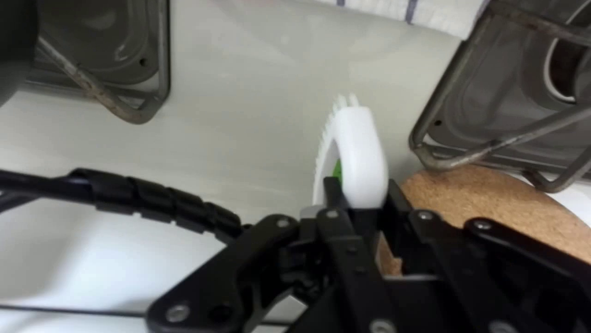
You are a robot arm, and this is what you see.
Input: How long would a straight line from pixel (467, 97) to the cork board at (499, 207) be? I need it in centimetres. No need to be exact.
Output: roughly 8 cm
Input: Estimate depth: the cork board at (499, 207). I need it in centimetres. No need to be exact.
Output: Approximately 24 cm.
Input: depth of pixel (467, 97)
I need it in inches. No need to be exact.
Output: About 9 in from the camera.
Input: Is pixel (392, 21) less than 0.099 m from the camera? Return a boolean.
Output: false
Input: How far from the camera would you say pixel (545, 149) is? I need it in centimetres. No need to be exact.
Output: The camera is 26 cm from pixel (545, 149).
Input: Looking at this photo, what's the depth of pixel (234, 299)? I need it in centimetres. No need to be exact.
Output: Roughly 9 cm.
